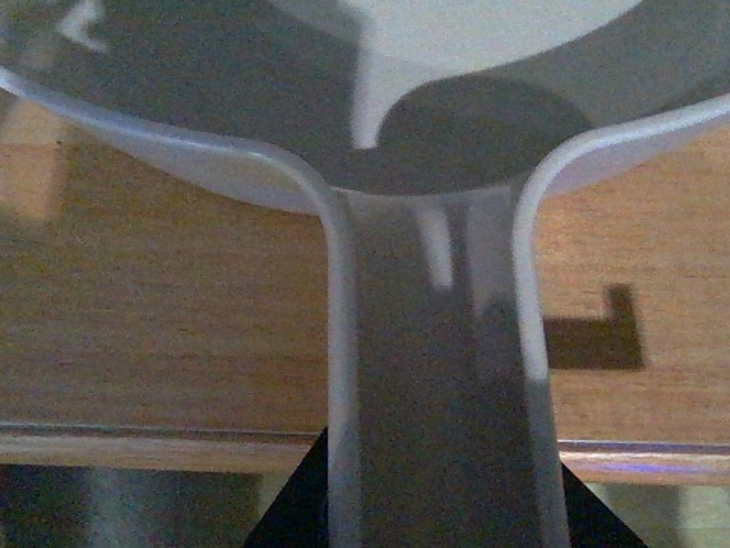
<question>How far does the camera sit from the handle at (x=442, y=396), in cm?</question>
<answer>8.7 cm.</answer>
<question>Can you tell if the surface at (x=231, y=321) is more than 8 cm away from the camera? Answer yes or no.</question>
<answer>Yes.</answer>
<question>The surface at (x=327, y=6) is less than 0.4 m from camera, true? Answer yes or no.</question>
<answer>Yes.</answer>
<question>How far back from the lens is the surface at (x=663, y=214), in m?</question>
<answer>0.155 m.</answer>
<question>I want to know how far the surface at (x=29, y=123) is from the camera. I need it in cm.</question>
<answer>16.8 cm.</answer>
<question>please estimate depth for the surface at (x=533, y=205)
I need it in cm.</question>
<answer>8.6 cm.</answer>
